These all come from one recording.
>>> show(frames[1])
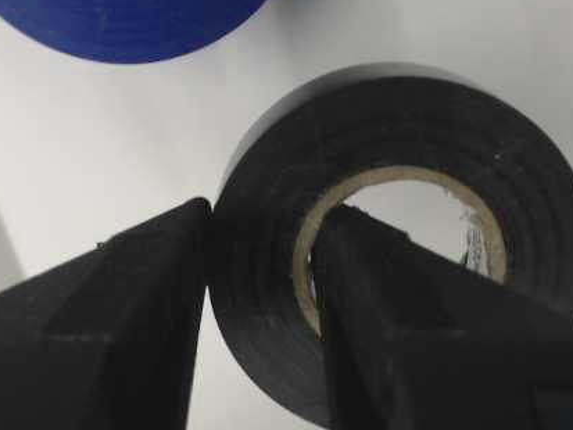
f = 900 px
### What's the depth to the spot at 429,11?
20.4 centimetres

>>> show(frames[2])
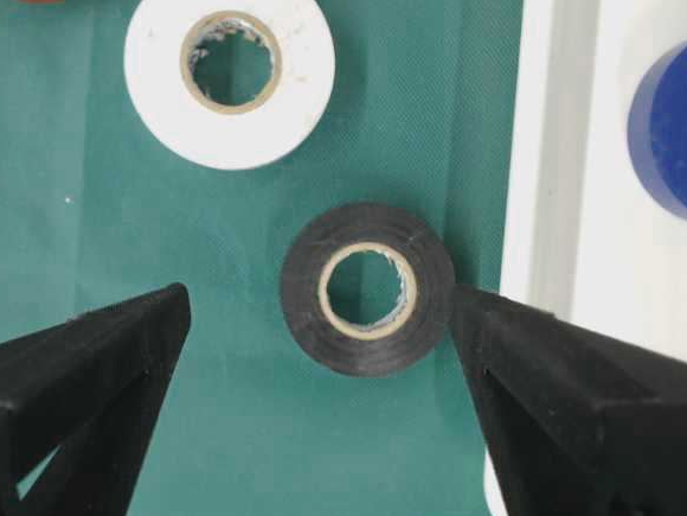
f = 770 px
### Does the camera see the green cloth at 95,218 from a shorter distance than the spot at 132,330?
no

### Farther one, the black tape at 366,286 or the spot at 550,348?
the black tape at 366,286

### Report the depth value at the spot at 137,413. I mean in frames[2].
12.8 centimetres

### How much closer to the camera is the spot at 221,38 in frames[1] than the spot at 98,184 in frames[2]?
10.5 centimetres

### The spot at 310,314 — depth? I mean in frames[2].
28.2 centimetres

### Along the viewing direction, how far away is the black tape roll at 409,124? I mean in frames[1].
14.4 centimetres

